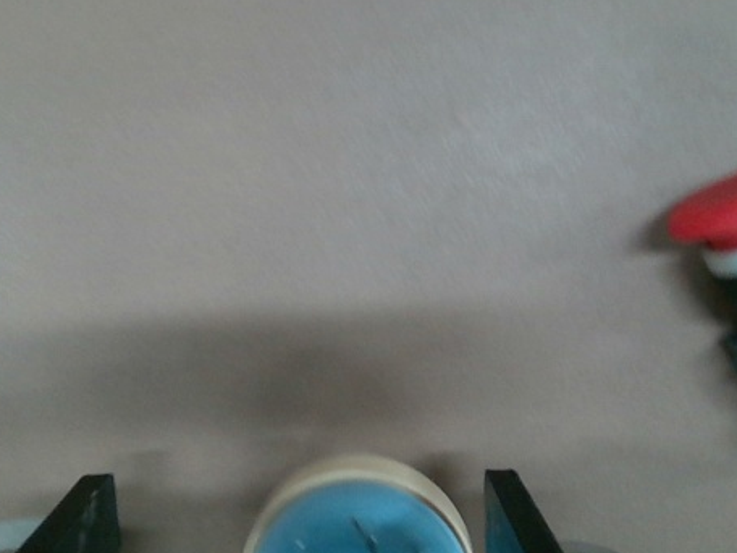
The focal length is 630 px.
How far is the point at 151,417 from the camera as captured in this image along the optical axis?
0.591ft

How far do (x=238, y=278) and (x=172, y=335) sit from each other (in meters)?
0.025

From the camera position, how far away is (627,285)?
0.174m

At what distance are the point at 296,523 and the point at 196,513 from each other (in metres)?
0.041

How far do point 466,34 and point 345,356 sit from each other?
0.314 ft

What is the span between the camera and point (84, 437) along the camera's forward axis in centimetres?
18.1

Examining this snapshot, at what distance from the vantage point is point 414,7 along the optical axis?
172 millimetres

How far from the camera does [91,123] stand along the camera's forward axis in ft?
0.575

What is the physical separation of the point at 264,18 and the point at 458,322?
101 millimetres

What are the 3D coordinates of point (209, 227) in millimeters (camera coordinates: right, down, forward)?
(-46, -14, 176)

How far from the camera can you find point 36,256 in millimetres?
178

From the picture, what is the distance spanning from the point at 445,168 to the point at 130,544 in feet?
0.466

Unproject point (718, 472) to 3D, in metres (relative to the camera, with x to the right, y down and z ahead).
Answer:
(0.096, 0.054, 0.177)

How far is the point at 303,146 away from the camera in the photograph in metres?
0.175

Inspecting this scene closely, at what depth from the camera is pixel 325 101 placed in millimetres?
174

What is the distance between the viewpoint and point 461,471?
0.179 metres

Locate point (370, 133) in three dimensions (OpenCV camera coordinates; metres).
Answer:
(0.001, -0.040, 0.174)

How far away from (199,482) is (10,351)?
68 mm
